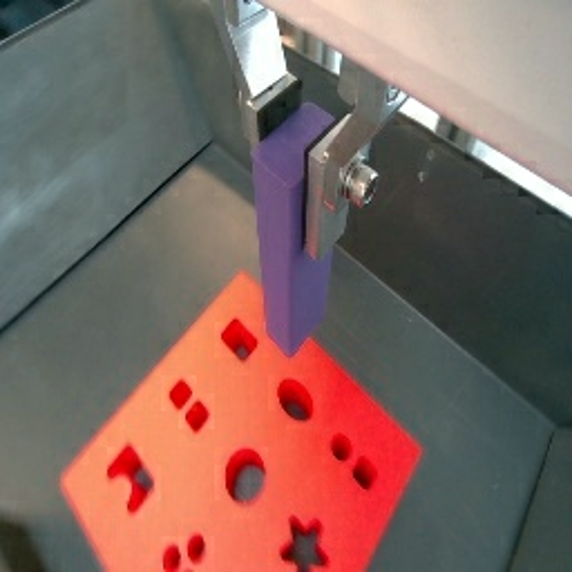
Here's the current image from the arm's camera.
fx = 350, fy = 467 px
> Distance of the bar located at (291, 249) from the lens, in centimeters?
That's 14.3 cm.
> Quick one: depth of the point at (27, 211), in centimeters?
I'd say 42.5 cm.
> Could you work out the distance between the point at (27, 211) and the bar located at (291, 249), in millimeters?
Roughly 426 mm in a straight line.
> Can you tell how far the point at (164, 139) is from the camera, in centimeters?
That's 51.7 cm.
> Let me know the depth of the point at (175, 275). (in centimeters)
That's 45.4 cm.
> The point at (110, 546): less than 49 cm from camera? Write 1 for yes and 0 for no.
1
